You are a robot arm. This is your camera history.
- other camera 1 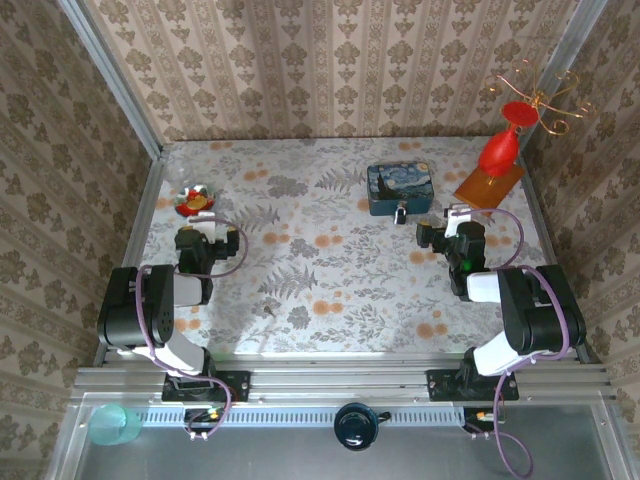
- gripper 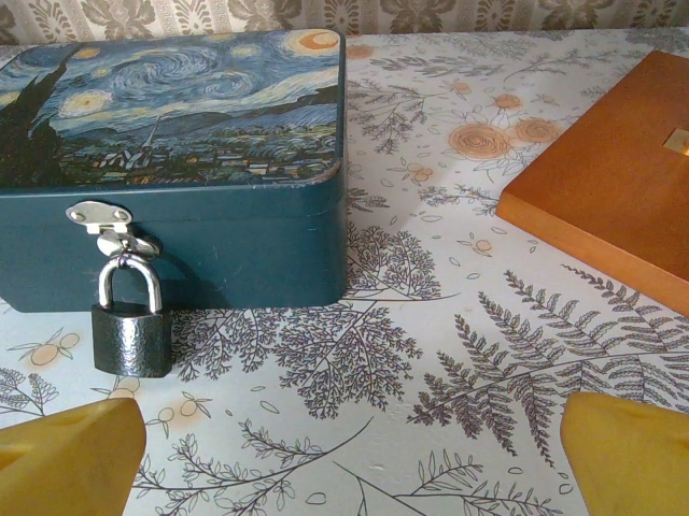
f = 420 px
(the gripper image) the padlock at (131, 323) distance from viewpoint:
16.5 cm
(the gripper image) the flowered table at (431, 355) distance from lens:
18.1 cm
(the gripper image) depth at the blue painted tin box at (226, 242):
16.2 cm
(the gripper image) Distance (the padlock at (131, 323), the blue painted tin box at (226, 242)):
5.0 cm
